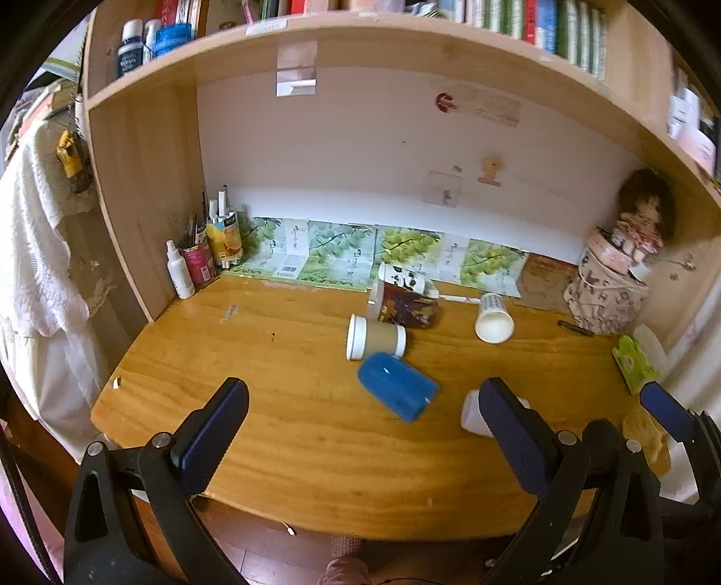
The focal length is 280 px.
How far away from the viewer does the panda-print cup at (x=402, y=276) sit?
It's about 20.3 in away.

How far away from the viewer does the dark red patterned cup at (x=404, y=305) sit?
It's about 17.7 in away.

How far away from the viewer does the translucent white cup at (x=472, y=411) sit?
It's about 12.6 in away.

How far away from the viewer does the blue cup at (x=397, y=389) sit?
It's about 13.2 in away.

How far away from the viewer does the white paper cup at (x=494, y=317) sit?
It's about 17.8 in away.

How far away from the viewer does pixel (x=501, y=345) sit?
It's about 18.5 in away.

